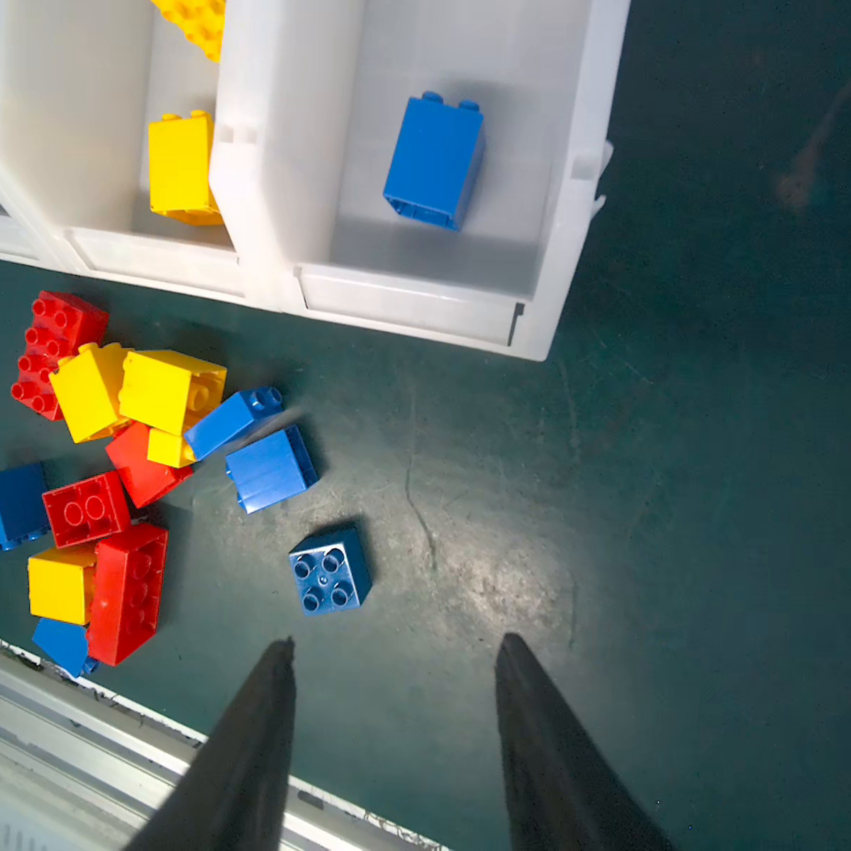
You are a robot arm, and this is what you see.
Q: If the image were flipped so that up becomes down, which side of the blue lego at <441, 143> would the small blue plastic brick at <271, 471> be on, right or left?
A: left
Q: Would a hand coming straight in from the right edge of the frame pass the yellow lego at <86, 379>'s horizontal position before reaching the blue lego at <441, 143>'s?
A: no
Q: Treated as a south-up map, would the yellow lego at <86, 379> lie to the south of the blue lego at <441, 143>?
A: no
Q: If you flipped this picture across its vertical axis, on which side of the yellow lego at <86, 379> would the small blue plastic brick at <271, 471> be: right or left?
A: left
